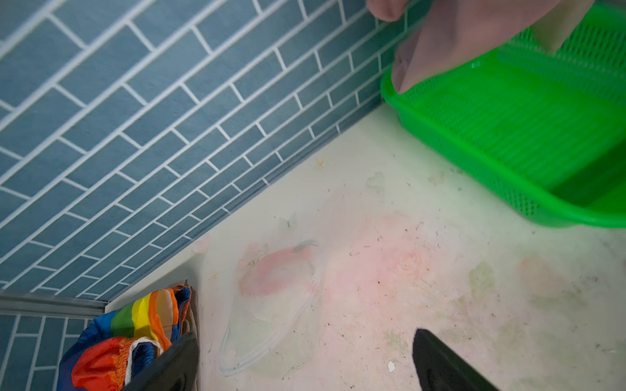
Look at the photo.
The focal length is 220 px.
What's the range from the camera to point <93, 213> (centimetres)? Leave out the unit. 42.8
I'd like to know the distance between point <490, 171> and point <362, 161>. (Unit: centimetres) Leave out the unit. 22.0
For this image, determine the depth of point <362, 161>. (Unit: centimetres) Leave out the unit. 46.5
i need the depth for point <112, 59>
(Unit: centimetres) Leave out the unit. 29.4
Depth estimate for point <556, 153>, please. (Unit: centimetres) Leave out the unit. 33.8
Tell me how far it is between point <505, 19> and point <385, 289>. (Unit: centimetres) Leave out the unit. 34.8
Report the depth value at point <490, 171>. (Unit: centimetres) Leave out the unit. 29.4
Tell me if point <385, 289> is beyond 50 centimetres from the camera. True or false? false
